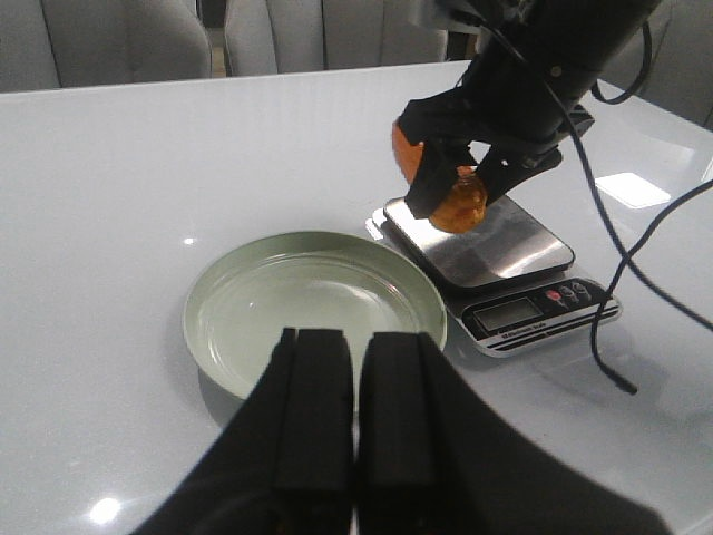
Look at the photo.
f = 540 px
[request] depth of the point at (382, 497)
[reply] 77 mm.
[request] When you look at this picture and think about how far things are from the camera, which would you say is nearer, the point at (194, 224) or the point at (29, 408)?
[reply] The point at (29, 408).
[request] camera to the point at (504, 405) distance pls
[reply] 393 mm.
